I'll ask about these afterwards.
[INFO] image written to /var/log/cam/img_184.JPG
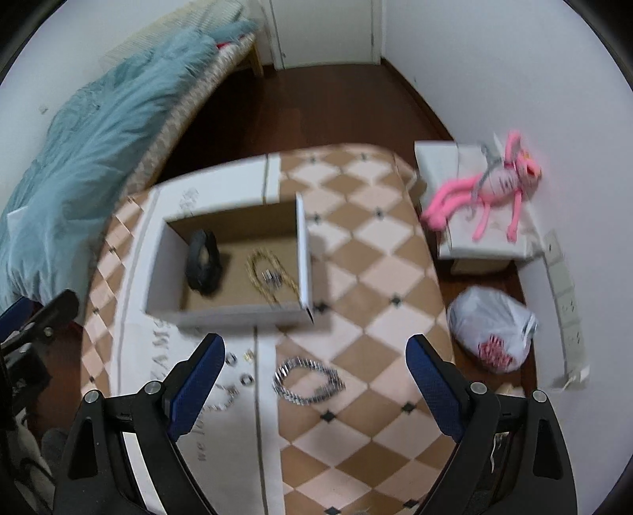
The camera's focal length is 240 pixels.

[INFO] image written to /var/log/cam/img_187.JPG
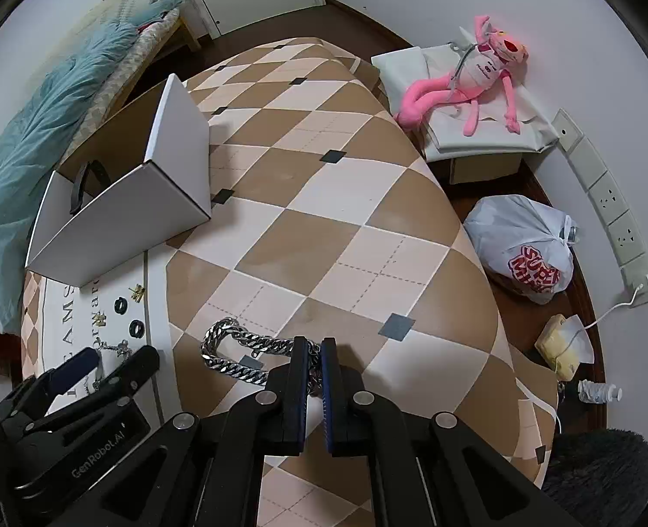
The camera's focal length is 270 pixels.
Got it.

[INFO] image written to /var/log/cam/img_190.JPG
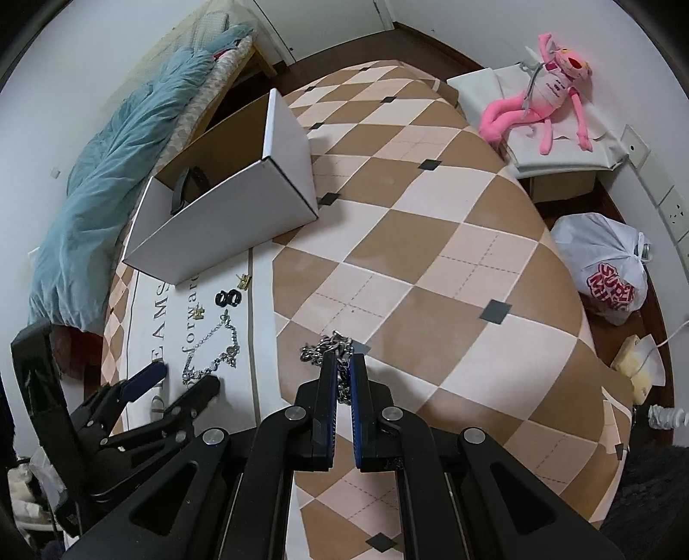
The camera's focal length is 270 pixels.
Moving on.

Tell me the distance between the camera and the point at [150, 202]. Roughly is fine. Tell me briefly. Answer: It's roughly 9 inches from the lens.
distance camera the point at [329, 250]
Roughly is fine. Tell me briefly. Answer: 7 inches from the camera.
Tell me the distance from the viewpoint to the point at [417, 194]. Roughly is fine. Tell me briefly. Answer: Estimated at 7 inches.
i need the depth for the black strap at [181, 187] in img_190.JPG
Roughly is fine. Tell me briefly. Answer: 8 inches, roughly.
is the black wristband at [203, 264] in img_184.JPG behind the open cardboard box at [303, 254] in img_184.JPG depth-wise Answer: yep
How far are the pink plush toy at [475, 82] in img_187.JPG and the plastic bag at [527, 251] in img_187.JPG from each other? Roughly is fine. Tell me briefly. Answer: Looks like 16 inches.
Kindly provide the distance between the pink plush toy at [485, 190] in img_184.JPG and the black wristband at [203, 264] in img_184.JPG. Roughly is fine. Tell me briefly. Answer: Straight line: 29 inches.
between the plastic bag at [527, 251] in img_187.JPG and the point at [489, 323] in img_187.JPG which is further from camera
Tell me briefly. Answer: I think the plastic bag at [527, 251] in img_187.JPG.
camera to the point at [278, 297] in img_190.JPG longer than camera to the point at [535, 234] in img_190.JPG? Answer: yep
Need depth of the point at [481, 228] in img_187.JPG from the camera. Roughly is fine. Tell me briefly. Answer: Estimated at 20 inches.
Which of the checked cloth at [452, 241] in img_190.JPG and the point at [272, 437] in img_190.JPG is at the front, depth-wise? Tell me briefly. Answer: The point at [272, 437] in img_190.JPG is closest.
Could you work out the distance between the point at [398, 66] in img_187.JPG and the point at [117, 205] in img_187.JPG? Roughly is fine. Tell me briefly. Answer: My estimate is 29 inches.
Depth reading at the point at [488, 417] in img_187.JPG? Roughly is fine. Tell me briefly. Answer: It's 4 inches away.
